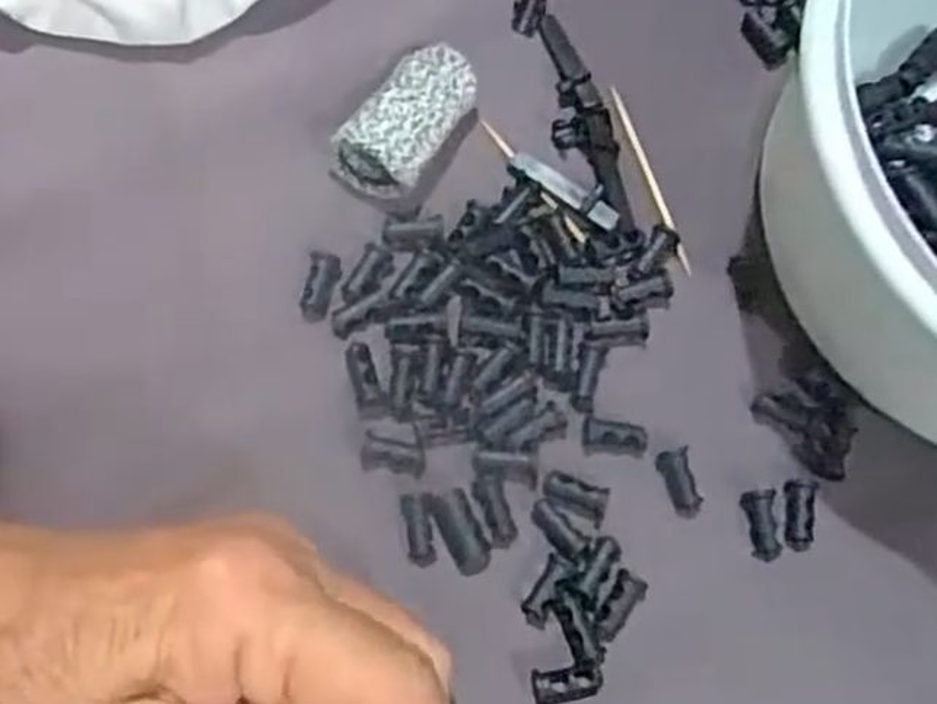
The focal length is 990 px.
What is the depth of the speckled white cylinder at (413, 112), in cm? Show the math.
Edges: (464, 55), (352, 191)
True size ≈ 4.9 cm
Size in pixels = √((464 - 352)² + (191 - 55)²) = 176 px
Distance = focal length × true size / size in pixels = 990 × 4.9 / 176 = 27.6 cm
